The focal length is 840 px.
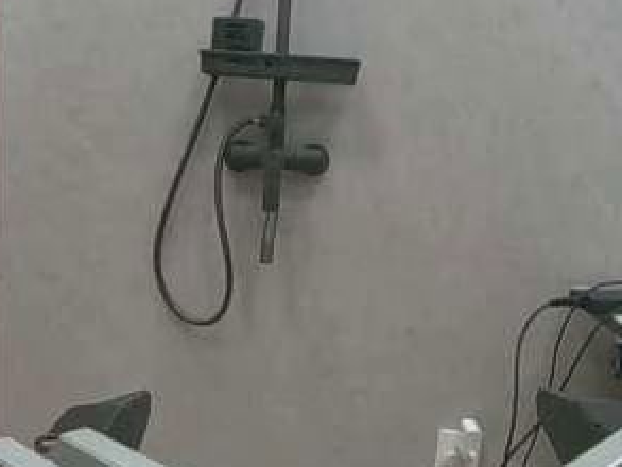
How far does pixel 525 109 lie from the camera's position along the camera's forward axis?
1.591 meters

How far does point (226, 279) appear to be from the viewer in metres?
1.632

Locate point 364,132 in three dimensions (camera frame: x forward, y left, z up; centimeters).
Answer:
(160.1, -10.1, 19.3)

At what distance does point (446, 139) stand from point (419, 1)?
0.869ft

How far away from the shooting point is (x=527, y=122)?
1595 mm

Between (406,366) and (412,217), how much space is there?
0.976 ft

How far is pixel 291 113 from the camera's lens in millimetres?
1598

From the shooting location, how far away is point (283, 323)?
165.7 centimetres

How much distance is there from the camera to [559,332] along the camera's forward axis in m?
1.572

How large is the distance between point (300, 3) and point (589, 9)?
0.543 m

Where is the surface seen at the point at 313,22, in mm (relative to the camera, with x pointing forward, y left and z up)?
(1572, -4, 399)

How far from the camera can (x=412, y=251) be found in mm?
1634

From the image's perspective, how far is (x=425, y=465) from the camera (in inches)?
66.75

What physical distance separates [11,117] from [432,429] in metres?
1.029

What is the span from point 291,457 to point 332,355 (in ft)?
0.748

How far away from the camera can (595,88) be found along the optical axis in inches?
62.35

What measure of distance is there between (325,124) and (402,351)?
18.59 inches

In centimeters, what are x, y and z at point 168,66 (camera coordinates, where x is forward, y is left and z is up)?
(158.5, 27.1, 31.8)
